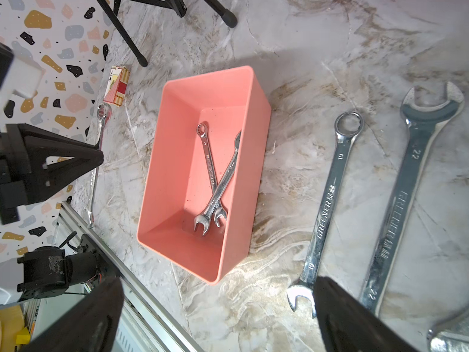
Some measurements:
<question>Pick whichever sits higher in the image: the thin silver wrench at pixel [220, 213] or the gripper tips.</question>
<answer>the thin silver wrench at pixel [220, 213]</answer>
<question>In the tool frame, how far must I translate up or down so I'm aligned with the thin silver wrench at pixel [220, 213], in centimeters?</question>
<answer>down: 10.8 cm</answer>
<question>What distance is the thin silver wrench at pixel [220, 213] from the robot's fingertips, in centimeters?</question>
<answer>22.2 cm</answer>
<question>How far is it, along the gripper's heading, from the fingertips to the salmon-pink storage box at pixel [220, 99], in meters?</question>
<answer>0.269 m</answer>
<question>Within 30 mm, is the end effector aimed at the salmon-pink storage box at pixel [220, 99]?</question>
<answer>no</answer>
